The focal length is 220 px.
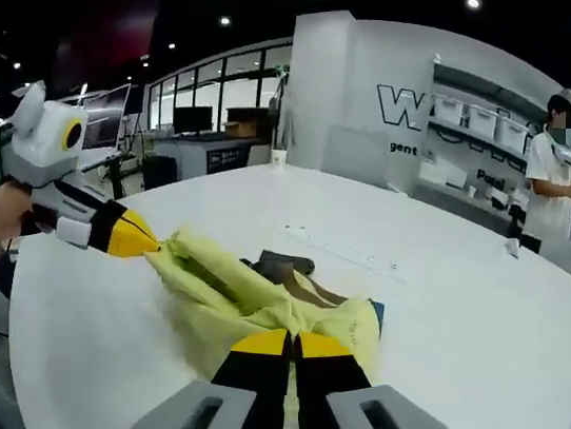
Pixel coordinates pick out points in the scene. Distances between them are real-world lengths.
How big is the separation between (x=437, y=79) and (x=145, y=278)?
9.038 ft

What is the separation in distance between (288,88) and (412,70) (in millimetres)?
1529

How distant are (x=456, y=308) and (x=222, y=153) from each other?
2319mm

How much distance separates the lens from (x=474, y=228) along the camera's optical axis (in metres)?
0.62

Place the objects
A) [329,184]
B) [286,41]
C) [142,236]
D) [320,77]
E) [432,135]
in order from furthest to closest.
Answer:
[286,41], [320,77], [432,135], [329,184], [142,236]

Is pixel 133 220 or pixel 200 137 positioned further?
pixel 200 137

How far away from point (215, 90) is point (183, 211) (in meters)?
4.44

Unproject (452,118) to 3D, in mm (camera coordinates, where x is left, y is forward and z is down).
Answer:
(-1446, 1391, -861)

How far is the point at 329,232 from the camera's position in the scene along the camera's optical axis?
47.8 cm

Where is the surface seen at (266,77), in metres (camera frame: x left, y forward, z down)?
(0.327, 3.298, -2.373)

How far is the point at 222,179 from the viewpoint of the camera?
0.79 m

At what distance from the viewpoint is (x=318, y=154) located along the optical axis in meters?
2.50

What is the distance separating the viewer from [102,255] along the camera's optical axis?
0.31 m

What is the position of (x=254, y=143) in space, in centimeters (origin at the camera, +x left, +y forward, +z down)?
(35.6, 246.5, -82.1)

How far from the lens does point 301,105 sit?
2432 millimetres

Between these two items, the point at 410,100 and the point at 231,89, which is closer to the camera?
the point at 410,100

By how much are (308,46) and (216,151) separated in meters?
1.74

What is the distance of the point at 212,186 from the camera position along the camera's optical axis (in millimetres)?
708

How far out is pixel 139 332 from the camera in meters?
0.20

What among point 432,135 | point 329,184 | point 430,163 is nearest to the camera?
point 329,184

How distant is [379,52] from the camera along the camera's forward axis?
6.399ft

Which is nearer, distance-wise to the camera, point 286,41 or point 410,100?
point 410,100

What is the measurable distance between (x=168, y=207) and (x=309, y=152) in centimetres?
222.5
